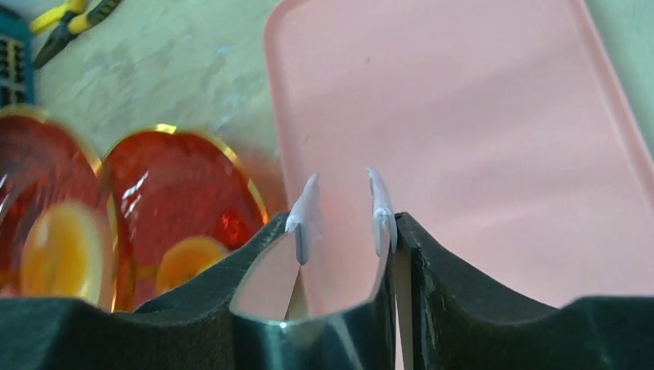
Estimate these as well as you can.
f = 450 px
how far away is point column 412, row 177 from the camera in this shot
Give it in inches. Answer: 11.6 in
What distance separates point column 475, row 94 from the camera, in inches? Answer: 11.1 in
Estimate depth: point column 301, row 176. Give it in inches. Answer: 13.2 in
